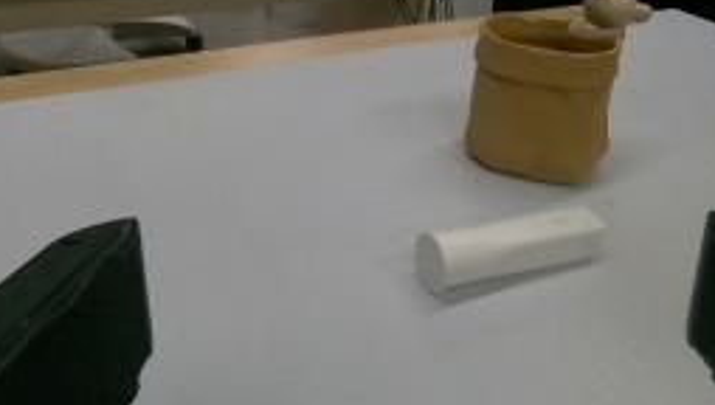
Is the spot at pixel (519, 254) nearer the camera than the spot at pixel (398, 161) is?

Yes.

What distance is the spot at pixel (240, 229) from the camera at (cm)? No need to be exact. Leave out the unit.

30

closer to camera: the spot at pixel (471, 271) or the spot at pixel (294, 189)?

spot at pixel (471, 271)

Could you tell me how far apart the spot at pixel (178, 400) and the spot at pixel (240, 229) really are (cm)? No need to be exact. Leave out the unit.

10

What depth would a depth sensor at the camera report for the spot at pixel (178, 400) (cm)? No need to be exact. Leave out the unit.

21

How much distance lies between the spot at pixel (471, 271) and the spot at pixel (294, 189), point to point (cm)? No need to be exact. Leave out the unit.

11

